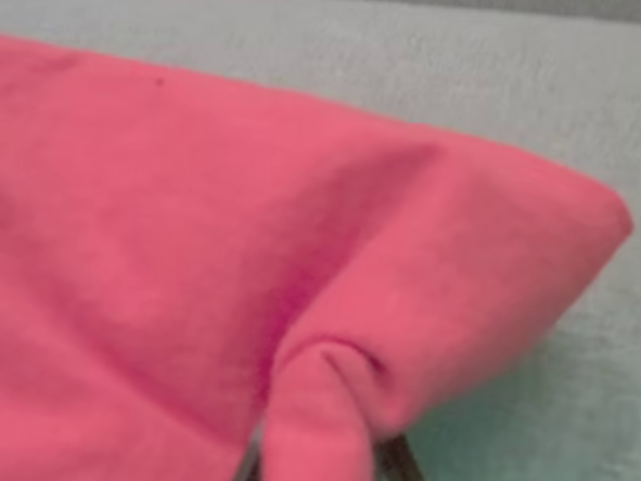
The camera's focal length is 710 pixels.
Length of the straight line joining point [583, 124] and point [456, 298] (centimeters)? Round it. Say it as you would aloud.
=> eleven centimetres
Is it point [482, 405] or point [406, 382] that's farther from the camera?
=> point [482, 405]
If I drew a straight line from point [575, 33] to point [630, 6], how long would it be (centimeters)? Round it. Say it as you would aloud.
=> sixteen centimetres
